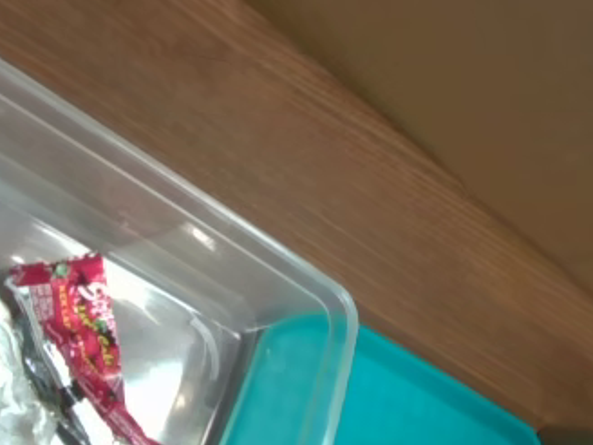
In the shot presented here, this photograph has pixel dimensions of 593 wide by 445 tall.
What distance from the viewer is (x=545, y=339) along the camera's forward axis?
557 mm

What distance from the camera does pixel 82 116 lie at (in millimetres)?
250

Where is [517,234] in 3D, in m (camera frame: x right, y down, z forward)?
(0.216, 0.012, 0.575)

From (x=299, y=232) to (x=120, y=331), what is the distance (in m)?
0.153

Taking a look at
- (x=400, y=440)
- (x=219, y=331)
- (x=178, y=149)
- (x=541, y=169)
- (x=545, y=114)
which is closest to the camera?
(x=219, y=331)

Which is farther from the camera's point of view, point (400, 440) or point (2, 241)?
point (400, 440)

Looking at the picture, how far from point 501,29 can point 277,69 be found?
0.161 metres

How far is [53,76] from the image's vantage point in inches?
14.02

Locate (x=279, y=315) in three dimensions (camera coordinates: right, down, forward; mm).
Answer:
(-10, 55, 342)

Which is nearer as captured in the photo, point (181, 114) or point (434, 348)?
point (181, 114)

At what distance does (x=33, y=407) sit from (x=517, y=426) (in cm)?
37.8

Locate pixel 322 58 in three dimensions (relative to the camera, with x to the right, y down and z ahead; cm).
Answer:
(2.1, -13.0, 48.0)

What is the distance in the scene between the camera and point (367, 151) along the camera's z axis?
48.8cm

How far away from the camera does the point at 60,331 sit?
27.9cm

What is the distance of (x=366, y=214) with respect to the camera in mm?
468

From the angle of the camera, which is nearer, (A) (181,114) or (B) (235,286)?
(B) (235,286)

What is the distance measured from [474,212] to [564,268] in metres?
0.133

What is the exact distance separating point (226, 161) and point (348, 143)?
11.5 centimetres

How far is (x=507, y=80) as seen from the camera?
0.437 m

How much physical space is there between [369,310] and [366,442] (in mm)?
97

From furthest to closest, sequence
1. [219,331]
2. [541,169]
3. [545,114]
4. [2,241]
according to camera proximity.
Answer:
1. [541,169]
2. [545,114]
3. [219,331]
4. [2,241]

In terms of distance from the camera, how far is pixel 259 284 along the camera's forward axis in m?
0.317

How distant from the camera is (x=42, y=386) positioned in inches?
10.87
